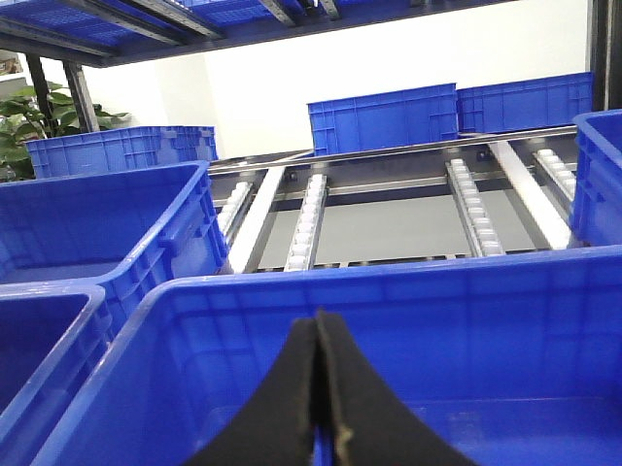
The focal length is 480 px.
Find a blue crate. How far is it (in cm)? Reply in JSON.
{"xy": [415, 116], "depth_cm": 141.5}
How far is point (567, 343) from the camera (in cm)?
42.7
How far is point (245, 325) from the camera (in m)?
0.456
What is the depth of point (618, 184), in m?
0.531
